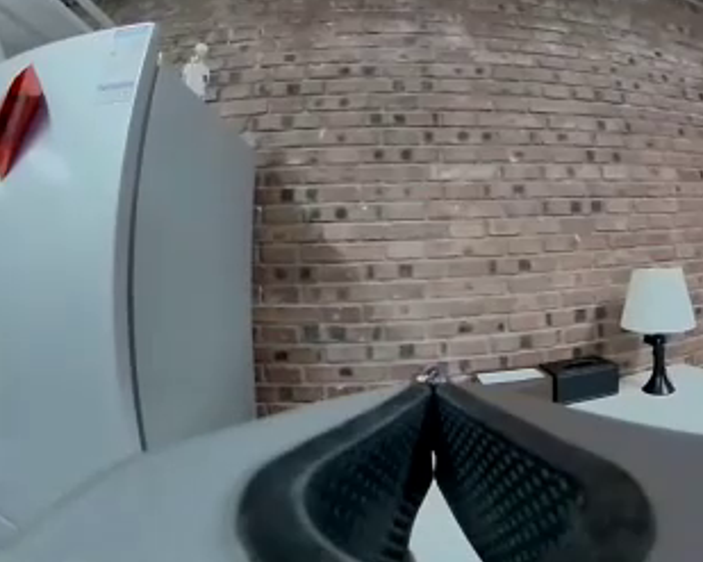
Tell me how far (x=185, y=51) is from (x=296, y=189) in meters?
0.709

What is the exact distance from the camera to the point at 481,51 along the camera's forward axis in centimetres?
96.3

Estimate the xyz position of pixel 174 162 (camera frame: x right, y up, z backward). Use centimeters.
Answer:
(-31.8, 19.6, -57.7)

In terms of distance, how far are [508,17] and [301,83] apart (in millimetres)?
807

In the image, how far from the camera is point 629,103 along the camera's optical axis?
91.0 cm

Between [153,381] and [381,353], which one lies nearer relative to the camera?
[153,381]

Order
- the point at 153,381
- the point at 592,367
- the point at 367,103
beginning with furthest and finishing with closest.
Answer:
1. the point at 367,103
2. the point at 592,367
3. the point at 153,381

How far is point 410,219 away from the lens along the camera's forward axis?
3.274 ft

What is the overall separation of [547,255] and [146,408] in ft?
3.476

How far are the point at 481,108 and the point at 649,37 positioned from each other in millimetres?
956

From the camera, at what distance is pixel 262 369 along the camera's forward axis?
1.060 meters

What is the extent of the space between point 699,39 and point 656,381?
1637 millimetres

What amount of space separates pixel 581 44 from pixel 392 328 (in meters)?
1.272

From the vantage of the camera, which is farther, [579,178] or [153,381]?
[579,178]

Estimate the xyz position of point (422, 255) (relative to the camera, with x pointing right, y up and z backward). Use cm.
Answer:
(20.5, 7.2, -99.9)

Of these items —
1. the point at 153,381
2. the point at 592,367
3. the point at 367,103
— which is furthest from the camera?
the point at 367,103

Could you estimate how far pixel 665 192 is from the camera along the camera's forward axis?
35.76 inches

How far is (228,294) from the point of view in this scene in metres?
0.838

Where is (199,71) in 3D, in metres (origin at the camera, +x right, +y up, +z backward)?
(-0.405, 0.503, -0.767)

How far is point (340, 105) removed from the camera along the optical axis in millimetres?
1012

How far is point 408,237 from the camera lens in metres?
1.000

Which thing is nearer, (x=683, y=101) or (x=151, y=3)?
(x=683, y=101)

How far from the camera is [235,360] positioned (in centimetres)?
87.5
